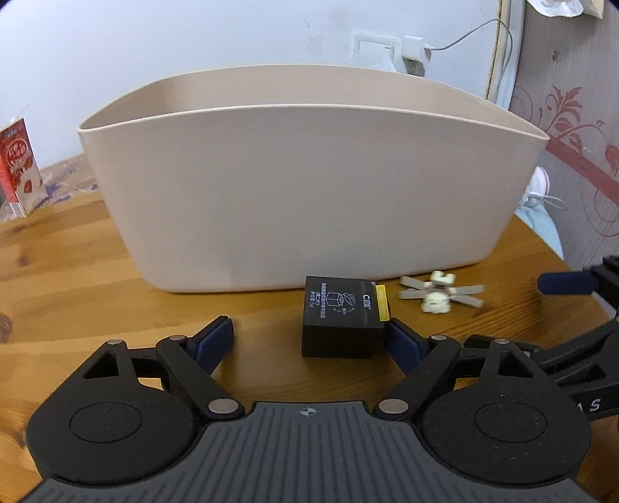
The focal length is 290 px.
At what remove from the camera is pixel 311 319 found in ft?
0.421

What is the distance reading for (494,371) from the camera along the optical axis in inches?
2.65

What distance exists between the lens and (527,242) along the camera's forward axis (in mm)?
241

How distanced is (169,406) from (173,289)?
0.418 feet

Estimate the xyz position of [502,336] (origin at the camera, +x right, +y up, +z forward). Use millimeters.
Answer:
(133, -57, 158)

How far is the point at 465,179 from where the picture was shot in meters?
0.131

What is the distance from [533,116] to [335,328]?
0.720 meters

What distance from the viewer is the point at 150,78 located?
0.381m

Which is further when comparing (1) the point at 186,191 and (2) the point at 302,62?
(2) the point at 302,62

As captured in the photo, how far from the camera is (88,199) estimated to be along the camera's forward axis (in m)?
0.275

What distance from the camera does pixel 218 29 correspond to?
363mm

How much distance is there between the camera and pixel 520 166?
0.433 feet

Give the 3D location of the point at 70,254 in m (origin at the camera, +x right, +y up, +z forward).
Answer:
(-0.223, -0.001, 0.203)

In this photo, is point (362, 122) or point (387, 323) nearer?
point (362, 122)

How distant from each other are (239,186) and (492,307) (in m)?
0.188

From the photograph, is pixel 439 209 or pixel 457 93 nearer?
pixel 439 209

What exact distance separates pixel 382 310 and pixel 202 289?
0.109 m

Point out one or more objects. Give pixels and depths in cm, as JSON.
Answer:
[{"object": "black box", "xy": [341, 321], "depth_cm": 12.8}]
